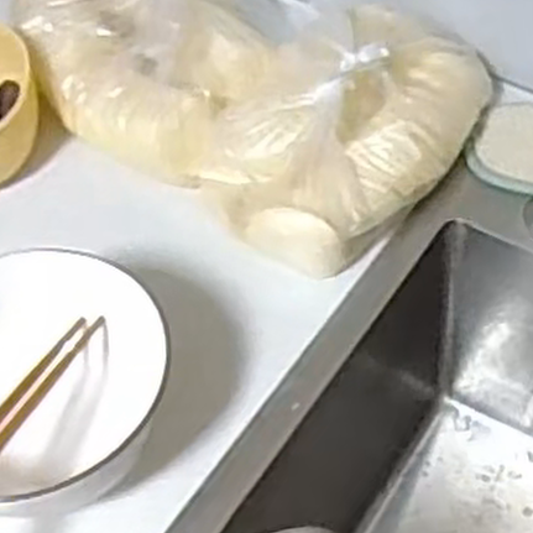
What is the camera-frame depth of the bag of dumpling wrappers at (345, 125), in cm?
62.1
